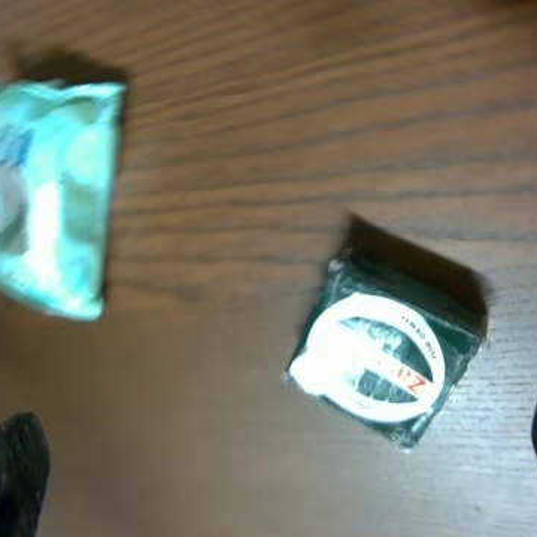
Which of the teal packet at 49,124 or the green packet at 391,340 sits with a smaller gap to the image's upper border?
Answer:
the teal packet
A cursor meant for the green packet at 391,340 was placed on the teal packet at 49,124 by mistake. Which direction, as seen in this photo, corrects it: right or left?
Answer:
right
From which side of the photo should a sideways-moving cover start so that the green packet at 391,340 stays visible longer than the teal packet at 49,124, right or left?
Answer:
left
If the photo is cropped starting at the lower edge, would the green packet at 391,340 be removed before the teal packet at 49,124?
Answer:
yes
